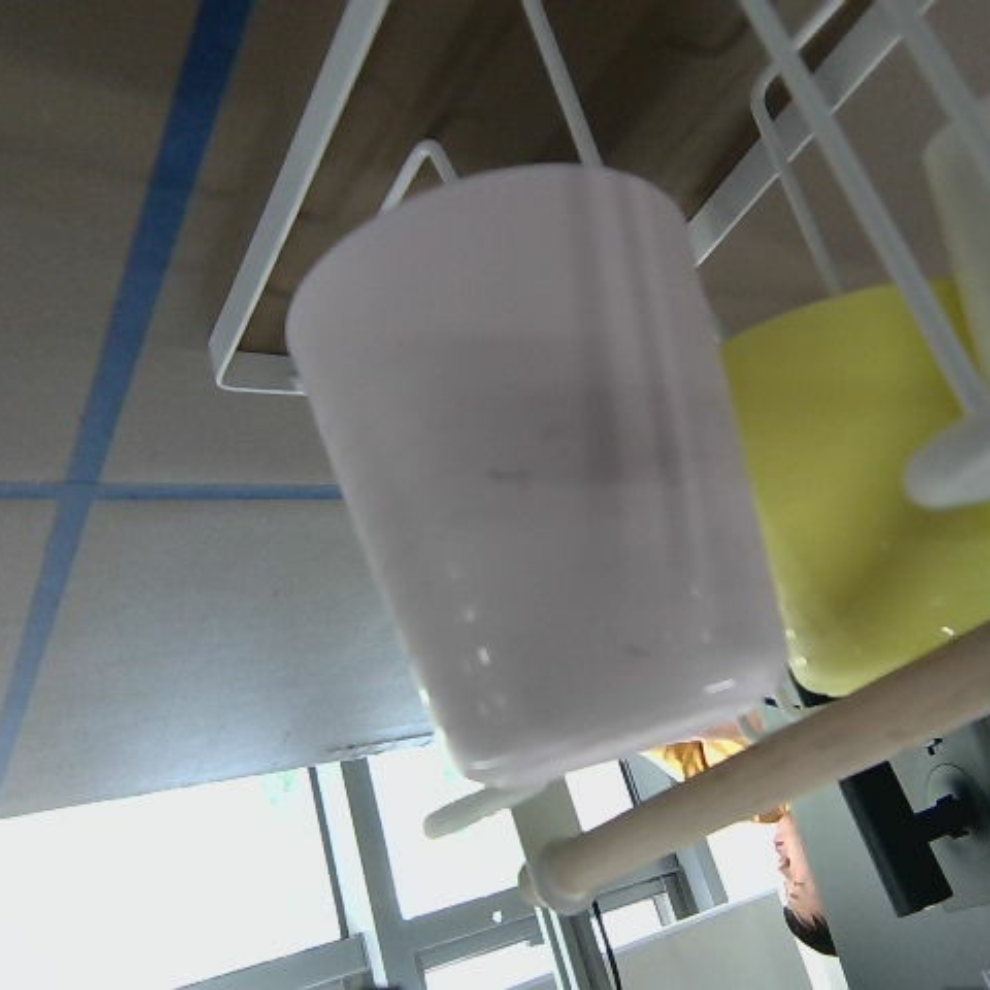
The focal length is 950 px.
> Suppose the robot wants the yellow cup at 838,390 dead centre in its view. Should it rotate the camera left or right?
Options: left | right
right
> Assuming identical actual sizes, which would cover fewer pixels: the white cup at 504,345 or the yellow cup at 838,390?
Options: the yellow cup | the white cup
the yellow cup
> Suppose a pointer is wrongly resting on the white cup at 504,345 instead of the yellow cup at 838,390. To fix it, should it slide left or right in the picture?
Options: left | right
right
